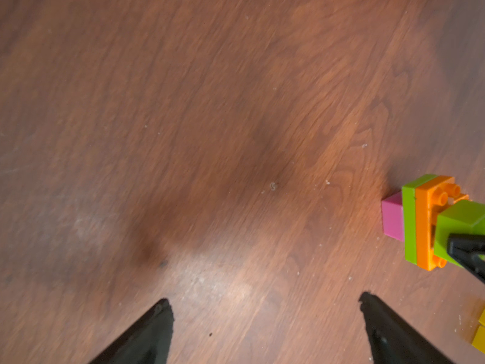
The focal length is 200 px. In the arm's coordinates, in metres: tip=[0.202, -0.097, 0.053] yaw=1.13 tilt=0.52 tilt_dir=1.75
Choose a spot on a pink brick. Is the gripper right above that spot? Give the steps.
Pink brick: pixel (392, 207)
Spot straight below the gripper: (241, 257)
Error right in the picture ≈ 0.131 m
Error up in the picture ≈ 0.020 m
Picture right, in the arm's axes = (cos(yaw), sin(yaw)) = (cos(1.13), sin(1.13)) = (0.427, 0.904)
Picture up, in the arm's axes = (-sin(yaw), cos(yaw)) = (-0.904, 0.427)
Move = error right × picture right + error up × picture up = 0.131 × (0.427, 0.904) + 0.020 × (-0.904, 0.427) = (0.038, 0.127) m
New position = tip + move = (0.202, -0.097) + (0.038, 0.127) = (0.240, 0.030) m
Length of the move = √(0.038² + 0.127²) = 0.133 m
Lined up (within 0.02 m)? 0.133 ≥ 0.02, so no
